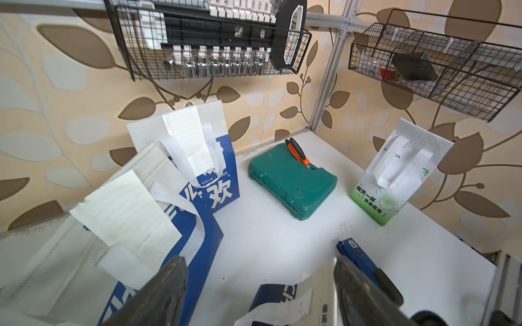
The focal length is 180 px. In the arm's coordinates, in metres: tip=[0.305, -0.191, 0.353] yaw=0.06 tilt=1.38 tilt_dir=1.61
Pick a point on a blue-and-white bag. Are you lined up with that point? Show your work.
Blue-and-white bag: pixel (205, 245)
Where the gripper would land if lowered vertically: below the image
Error right in the image ≈ -0.076 m
Error up in the image ≈ 0.138 m
Image right, in the arm's axes = (cos(yaw), sin(yaw)) = (cos(0.06), sin(0.06)) = (0.998, 0.060)
Image up, in the arm's axes = (-sin(yaw), cos(yaw)) = (-0.060, 0.998)
Move = error right × image right + error up × image up = -0.076 × (0.998, 0.060) + 0.138 × (-0.060, 0.998) = (-0.084, 0.133) m
Target = tip + move = (0.305, -0.191) + (-0.084, 0.133) = (0.221, -0.058) m
Distance to move = √((-0.084)² + 0.133²) = 0.157 m
Lined up (within 0.02 m)? 0.157 ≥ 0.02, so no
